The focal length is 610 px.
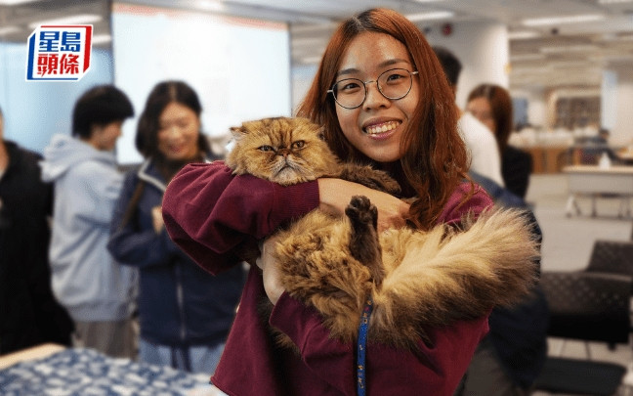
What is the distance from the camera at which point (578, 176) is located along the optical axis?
10.6 meters

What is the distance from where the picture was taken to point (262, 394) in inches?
44.3

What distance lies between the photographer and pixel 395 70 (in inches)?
47.2

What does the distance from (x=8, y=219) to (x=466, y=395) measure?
2697mm

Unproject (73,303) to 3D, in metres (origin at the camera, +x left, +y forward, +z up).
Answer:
(1.28, 3.20, -0.56)

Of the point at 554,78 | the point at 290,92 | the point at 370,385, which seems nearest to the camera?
the point at 370,385

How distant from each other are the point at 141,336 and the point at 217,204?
1.95 meters

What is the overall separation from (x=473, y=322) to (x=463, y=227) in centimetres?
17

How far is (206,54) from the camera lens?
251 inches

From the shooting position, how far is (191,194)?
116cm

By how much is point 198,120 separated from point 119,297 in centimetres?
108

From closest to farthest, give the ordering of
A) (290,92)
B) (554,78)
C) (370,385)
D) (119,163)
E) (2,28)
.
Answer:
1. (370,385)
2. (2,28)
3. (119,163)
4. (290,92)
5. (554,78)

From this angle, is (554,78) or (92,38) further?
(554,78)

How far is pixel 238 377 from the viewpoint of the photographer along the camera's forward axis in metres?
1.18

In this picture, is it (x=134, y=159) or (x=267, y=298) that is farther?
(x=134, y=159)

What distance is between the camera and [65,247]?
322cm

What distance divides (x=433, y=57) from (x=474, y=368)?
1.27m

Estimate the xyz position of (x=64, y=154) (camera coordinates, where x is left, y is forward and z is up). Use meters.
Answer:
(1.35, 3.24, 0.23)

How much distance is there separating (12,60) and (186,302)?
4.15 ft

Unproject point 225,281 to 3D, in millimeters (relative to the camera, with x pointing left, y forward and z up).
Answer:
(422, 2793, -383)

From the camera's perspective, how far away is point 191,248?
4.09ft

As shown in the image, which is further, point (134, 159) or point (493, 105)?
point (134, 159)

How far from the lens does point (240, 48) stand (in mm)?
6633
